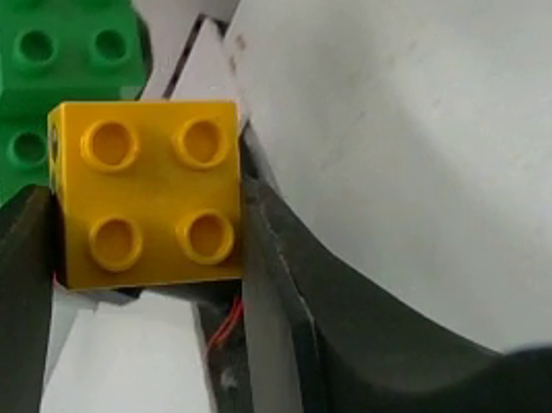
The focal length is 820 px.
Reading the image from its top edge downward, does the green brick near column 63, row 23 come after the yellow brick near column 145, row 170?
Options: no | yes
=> no
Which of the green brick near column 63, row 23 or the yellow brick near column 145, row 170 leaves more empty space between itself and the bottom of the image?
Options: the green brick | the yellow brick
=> the green brick
